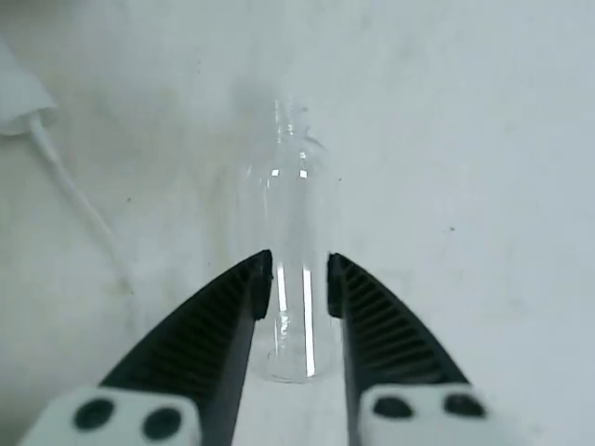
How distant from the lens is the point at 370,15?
0.649 feet

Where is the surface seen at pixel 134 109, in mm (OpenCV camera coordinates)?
(-77, -51, 188)

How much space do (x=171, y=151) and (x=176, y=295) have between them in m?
0.067

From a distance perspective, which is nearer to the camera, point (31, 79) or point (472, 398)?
point (472, 398)

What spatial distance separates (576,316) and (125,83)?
10.02 inches

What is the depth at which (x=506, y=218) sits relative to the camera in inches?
8.48

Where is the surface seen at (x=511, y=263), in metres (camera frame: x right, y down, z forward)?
(0.107, 0.021, 0.218)

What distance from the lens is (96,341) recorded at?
7.70 inches

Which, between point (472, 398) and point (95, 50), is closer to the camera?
point (472, 398)

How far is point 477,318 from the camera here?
21.8 centimetres

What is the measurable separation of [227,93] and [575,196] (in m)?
0.184

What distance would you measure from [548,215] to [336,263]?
0.144m

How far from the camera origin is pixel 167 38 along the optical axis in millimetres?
187

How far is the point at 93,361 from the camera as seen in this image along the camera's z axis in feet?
0.643

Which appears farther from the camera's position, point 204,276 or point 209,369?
point 204,276

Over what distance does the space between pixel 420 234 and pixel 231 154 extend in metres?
0.101

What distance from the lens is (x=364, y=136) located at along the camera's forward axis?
20.2 centimetres

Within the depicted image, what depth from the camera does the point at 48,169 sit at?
18.6 centimetres

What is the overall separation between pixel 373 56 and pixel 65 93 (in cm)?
14.0

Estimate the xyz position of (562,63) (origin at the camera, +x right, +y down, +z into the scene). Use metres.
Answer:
(0.130, -0.081, 0.213)

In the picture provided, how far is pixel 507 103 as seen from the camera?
8.28 inches
